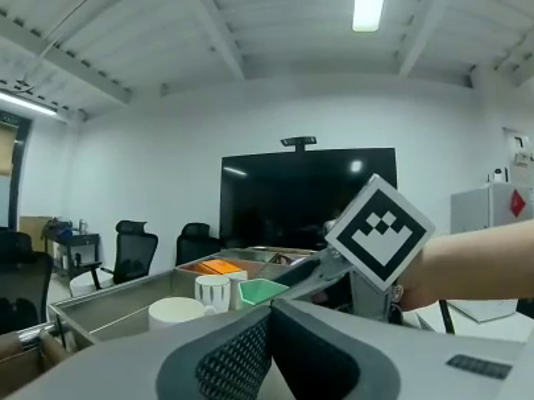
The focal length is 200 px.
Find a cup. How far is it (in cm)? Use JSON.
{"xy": [211, 288], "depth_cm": 36.9}
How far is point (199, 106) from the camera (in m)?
2.089
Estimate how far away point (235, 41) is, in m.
1.601
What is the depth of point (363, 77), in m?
1.706
